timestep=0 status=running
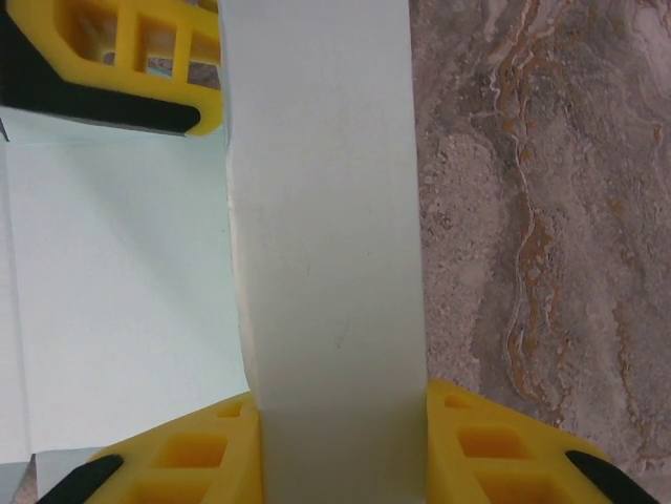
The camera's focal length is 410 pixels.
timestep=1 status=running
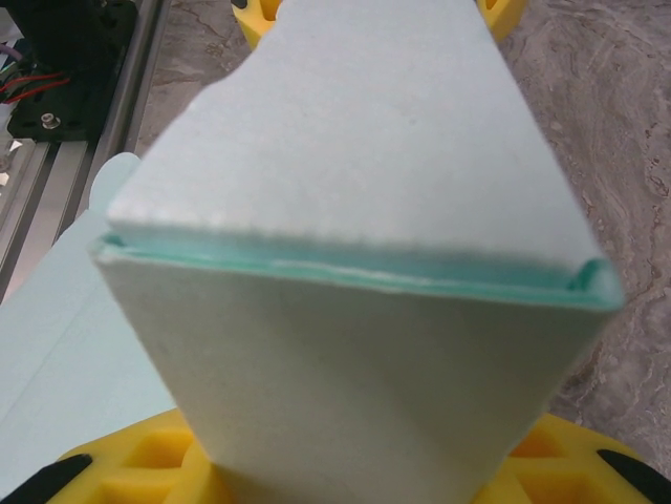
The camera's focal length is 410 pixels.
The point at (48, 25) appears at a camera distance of 324 millimetres.
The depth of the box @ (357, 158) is 43 millimetres.
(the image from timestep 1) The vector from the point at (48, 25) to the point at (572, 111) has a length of 453 millimetres.
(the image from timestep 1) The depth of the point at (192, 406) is 47 millimetres.
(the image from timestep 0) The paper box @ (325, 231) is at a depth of 80 millimetres.
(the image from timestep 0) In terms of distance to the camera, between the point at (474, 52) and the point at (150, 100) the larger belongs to the point at (474, 52).
